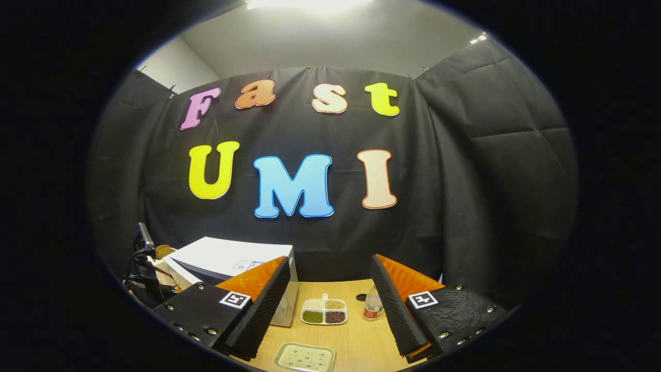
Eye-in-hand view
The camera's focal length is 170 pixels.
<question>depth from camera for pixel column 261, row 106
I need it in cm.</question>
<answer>67.3 centimetres</answer>
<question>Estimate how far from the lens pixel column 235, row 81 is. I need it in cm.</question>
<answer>64.5 centimetres</answer>
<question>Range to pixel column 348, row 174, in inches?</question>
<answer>28.4 inches</answer>
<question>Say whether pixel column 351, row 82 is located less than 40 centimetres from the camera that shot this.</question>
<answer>No</answer>
